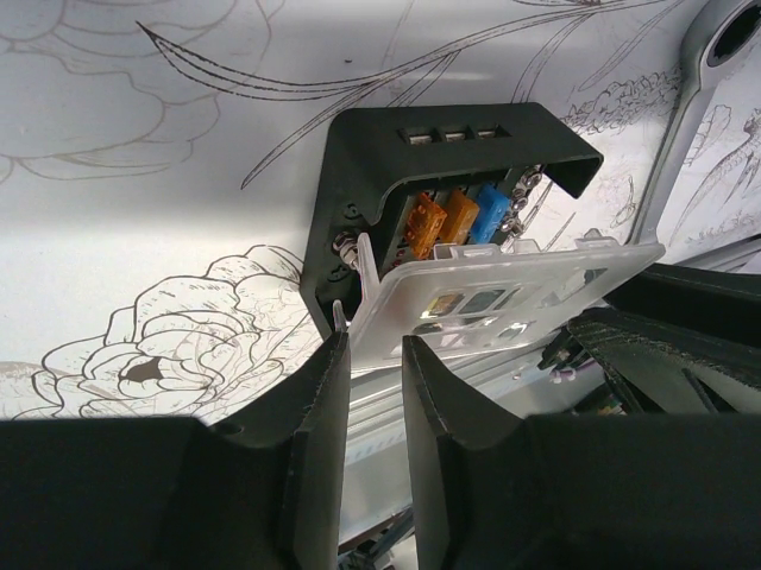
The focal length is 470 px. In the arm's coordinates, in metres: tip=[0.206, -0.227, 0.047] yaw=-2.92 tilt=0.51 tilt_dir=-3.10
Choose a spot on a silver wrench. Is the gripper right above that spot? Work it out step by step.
Silver wrench: at (717, 38)
Going straight down, the gripper lands at: (325, 281)
Gap right in the picture ~ 0.171 m
Gap up in the picture ~ 0.043 m
Picture right, in the arm's axes = (cos(yaw), sin(yaw)) = (cos(-2.92), sin(-2.92)) = (-0.976, -0.220)
Picture up, in the arm's axes = (-sin(yaw), cos(yaw)) = (0.220, -0.976)
Move = gap right * picture right + gap up * picture up = 0.171 * (-0.976, -0.220) + 0.043 * (0.220, -0.976) = (-0.157, -0.080) m
New position = tip + move = (0.206, -0.227) + (-0.157, -0.080) = (0.049, -0.307) m
Length of the move = sqrt((-0.157)**2 + (-0.080)**2) = 0.176 m
Lined up (within 0.02 m)? 0.176 >= 0.02, so no
